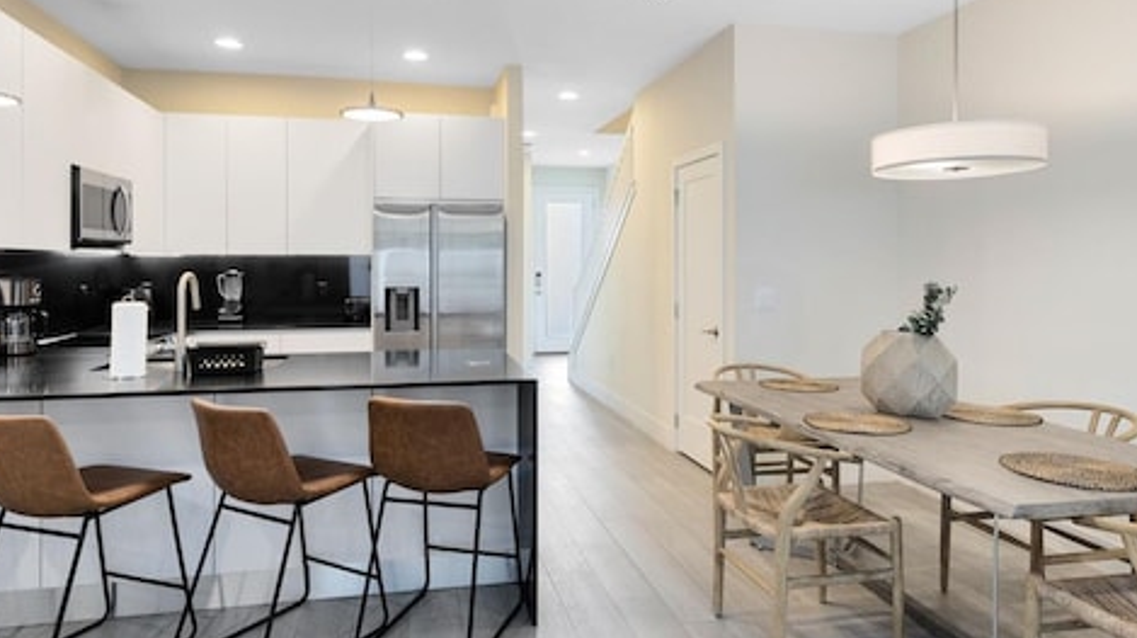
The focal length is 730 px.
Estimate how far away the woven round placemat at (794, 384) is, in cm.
342.2
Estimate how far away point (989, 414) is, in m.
2.785
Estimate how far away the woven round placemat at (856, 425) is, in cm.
261.1
